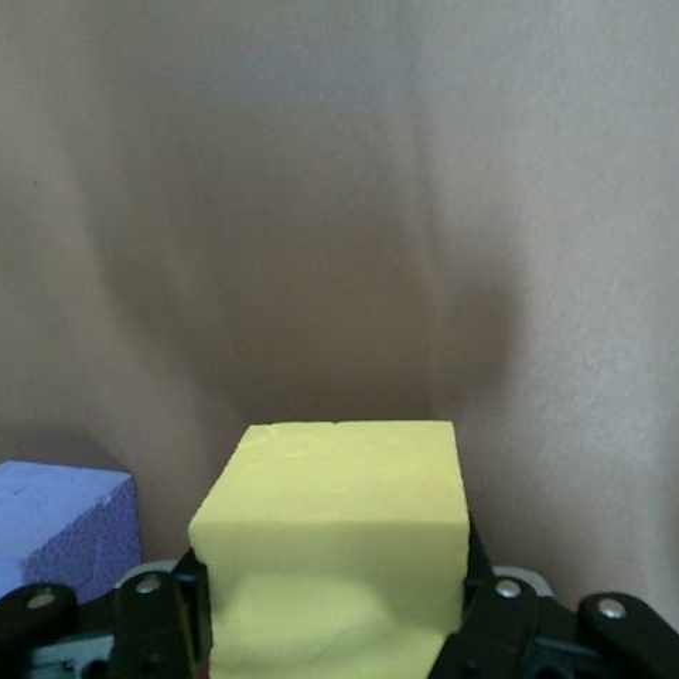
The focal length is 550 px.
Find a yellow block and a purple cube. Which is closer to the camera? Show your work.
Yellow block: at (330, 526), depth ~ 11.8 cm
Purple cube: at (28, 522), depth ~ 18.8 cm
Comparison: 11.8 < 18.8
Closer to the camera: yellow block
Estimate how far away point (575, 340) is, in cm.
17.8
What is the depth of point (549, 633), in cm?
10.7
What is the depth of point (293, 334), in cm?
19.4
